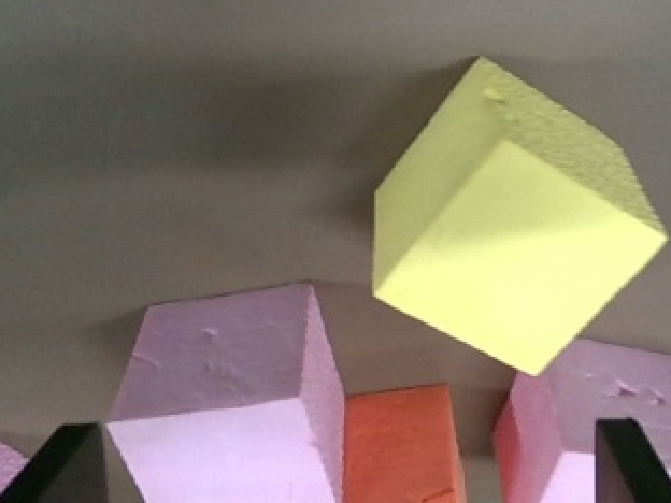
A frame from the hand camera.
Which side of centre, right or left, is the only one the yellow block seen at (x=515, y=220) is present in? Right.
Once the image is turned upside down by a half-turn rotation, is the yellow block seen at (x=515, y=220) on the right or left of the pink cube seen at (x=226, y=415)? Left.
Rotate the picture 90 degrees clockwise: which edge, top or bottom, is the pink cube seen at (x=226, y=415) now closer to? Top.
